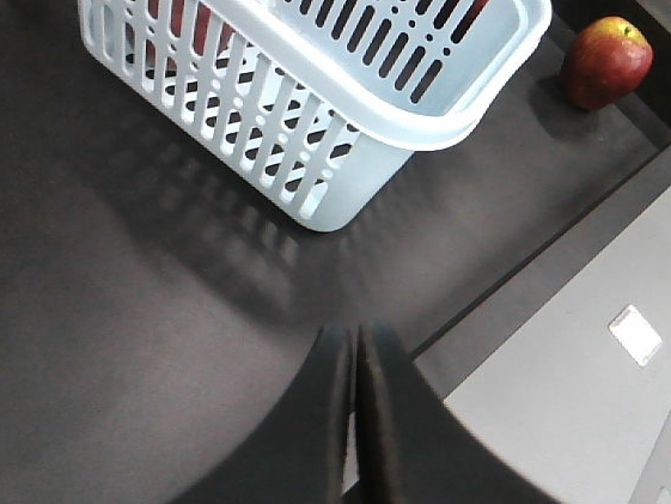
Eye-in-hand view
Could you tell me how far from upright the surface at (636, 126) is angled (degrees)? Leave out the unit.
90

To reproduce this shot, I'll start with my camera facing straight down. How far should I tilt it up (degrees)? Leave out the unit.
34

